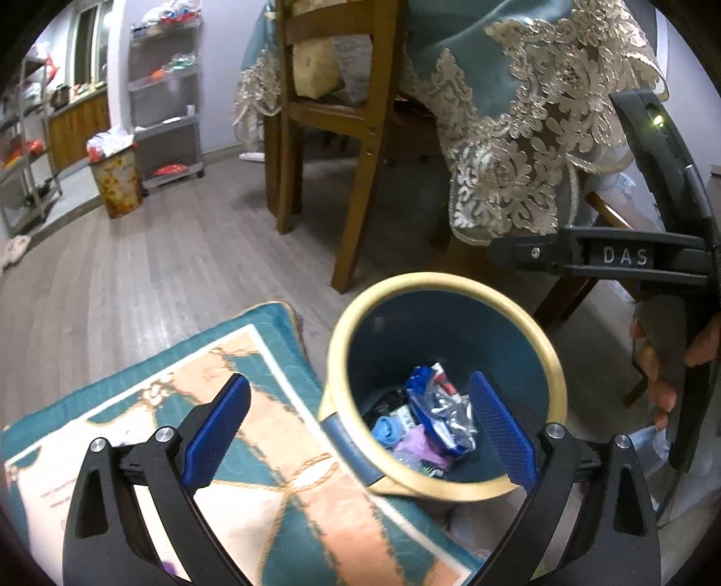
- What's the range from the camera to the blue-and-silver wrapper at x=444, y=415? No need to be exact. Tell me briefly.
- 0.36 m.
- What's the range from the camera to the wooden chair leg at x=355, y=226? No need to be exact. Tell me briefly.
- 0.55 m.
- What's the range from the camera to the surface at x=396, y=170? No need to be exact. Tell me briefly.
- 1.33 m.
- What's the range from the camera to the surface at x=160, y=164? No need to be exact. Tell me briefly.
- 0.98 m.
- What's the range from the camera to the surface at x=339, y=197? No need to be exact. Tell me briefly.
- 1.02 m.
- What's the range from the camera to the surface at x=467, y=98? No need to be exact. Tell me briefly.
- 0.30 m.
